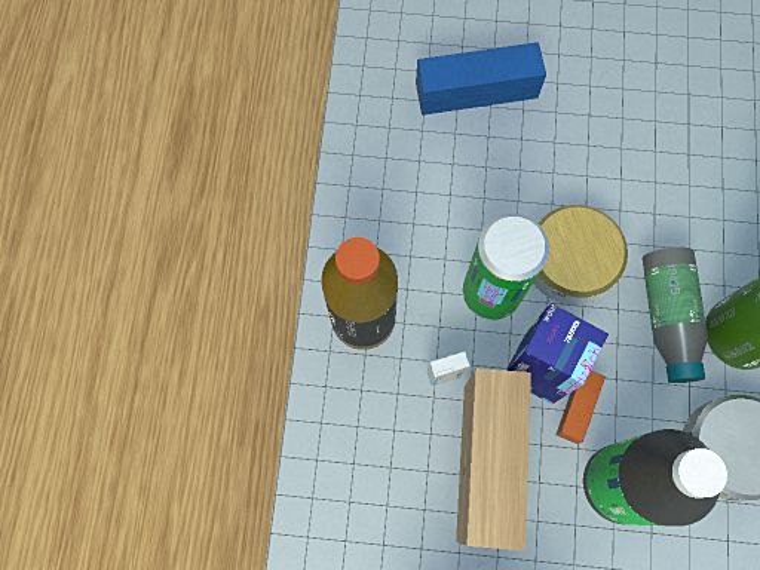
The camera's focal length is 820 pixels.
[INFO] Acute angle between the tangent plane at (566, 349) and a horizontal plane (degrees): 0
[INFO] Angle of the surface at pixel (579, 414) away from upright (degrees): 90
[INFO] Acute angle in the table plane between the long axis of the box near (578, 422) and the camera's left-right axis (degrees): 67
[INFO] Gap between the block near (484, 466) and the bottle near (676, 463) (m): 0.062
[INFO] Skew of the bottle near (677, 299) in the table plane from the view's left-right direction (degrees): 87
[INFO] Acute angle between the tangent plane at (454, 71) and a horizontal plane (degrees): 0
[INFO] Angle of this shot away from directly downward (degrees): 16
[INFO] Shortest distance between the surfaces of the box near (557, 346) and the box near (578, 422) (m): 0.007
